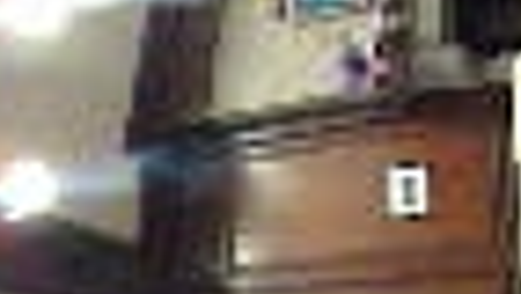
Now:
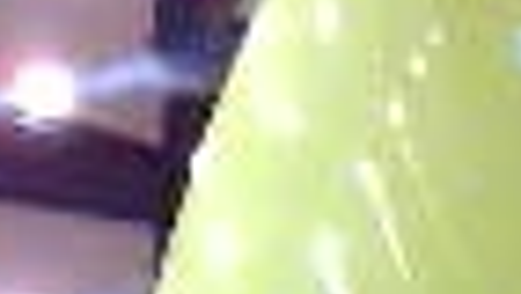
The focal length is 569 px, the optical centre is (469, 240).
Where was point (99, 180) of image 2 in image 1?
[79, 277]
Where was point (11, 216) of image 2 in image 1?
out of view
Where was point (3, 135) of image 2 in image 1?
out of view
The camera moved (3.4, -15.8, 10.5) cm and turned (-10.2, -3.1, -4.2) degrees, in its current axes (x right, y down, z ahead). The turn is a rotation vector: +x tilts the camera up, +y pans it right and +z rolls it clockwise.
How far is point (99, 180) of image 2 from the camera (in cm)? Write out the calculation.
Match in image 1: (79, 277)
Lens distortion: too large to triangulate
Depth by eye ≈ 348.9 cm
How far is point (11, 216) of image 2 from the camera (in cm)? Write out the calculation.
Match in image 1: out of view, so can't triangulate
Depth by eye ≈ 293.6 cm
